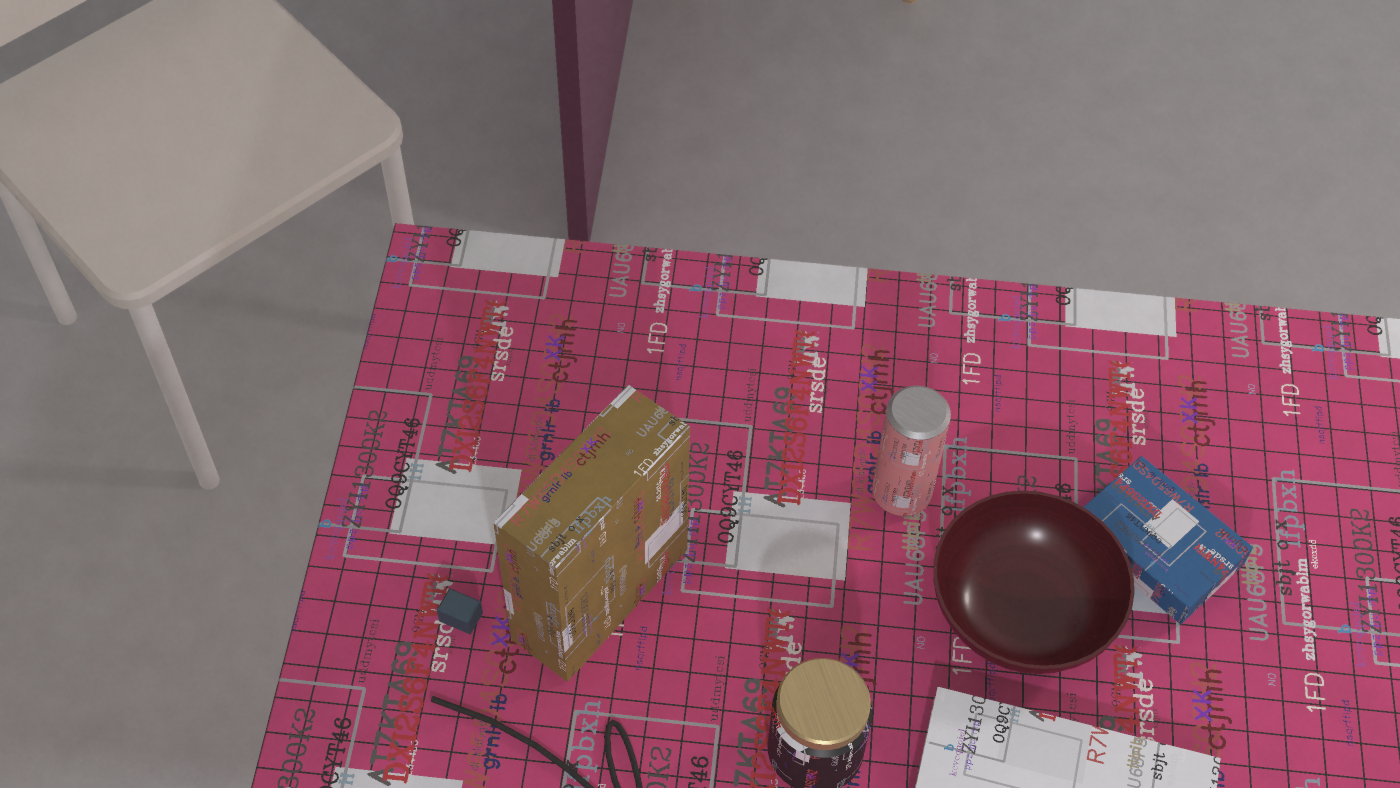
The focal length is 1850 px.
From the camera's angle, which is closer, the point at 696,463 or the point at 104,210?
the point at 696,463

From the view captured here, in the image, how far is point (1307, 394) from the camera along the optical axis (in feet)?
5.56

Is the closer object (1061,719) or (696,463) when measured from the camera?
(1061,719)

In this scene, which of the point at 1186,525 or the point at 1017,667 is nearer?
the point at 1017,667

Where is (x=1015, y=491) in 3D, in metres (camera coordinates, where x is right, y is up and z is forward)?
(0.268, -0.083, 1.567)

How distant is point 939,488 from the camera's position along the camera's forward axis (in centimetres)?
163.3

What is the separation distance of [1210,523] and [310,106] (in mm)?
1338

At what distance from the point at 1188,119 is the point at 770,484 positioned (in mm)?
1664

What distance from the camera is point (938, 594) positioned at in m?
1.51

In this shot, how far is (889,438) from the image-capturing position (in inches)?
60.24

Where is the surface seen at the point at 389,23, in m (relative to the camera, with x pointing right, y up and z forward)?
(-0.524, 0.625, 3.117)

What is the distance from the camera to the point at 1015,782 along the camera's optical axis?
1.46 m

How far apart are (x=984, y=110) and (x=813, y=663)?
1.78 metres

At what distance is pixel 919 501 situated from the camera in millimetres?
1595

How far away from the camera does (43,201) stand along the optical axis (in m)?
2.30

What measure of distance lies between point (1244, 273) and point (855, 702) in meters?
1.67

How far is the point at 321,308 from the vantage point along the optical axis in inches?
109.74

